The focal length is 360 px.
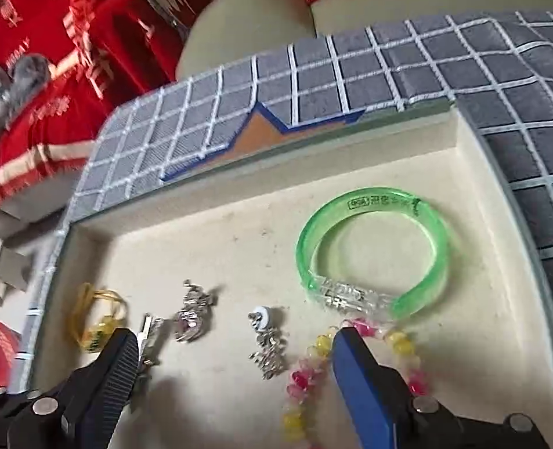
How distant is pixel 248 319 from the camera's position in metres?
0.185

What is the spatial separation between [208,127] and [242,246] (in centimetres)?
14.0

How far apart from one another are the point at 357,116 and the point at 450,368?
6.89 inches

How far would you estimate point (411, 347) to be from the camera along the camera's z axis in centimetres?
14.2

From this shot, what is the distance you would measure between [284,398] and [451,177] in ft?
0.485

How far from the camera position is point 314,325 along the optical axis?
0.559ft

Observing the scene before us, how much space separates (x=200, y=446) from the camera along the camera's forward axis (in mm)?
154

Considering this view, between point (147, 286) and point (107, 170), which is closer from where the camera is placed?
point (147, 286)

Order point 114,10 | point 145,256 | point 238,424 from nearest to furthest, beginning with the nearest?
point 238,424 → point 145,256 → point 114,10

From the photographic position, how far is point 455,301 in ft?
0.495

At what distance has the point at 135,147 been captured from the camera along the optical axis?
339 mm

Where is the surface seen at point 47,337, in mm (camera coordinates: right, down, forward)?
(-162, 80, 208)

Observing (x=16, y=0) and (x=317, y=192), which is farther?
(x=16, y=0)

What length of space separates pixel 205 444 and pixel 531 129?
26.4cm

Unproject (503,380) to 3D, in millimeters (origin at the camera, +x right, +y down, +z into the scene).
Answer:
(102, 65, 123)

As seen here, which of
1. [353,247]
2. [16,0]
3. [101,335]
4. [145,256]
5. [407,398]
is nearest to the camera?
[407,398]

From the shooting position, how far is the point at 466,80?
8.68 inches

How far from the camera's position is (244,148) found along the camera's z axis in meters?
0.266

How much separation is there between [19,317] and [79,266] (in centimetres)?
135.5

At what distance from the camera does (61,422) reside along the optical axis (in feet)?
0.202

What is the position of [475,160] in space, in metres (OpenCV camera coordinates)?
(0.105, -0.034, 0.164)

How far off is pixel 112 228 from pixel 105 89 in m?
0.614

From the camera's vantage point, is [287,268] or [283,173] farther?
[283,173]
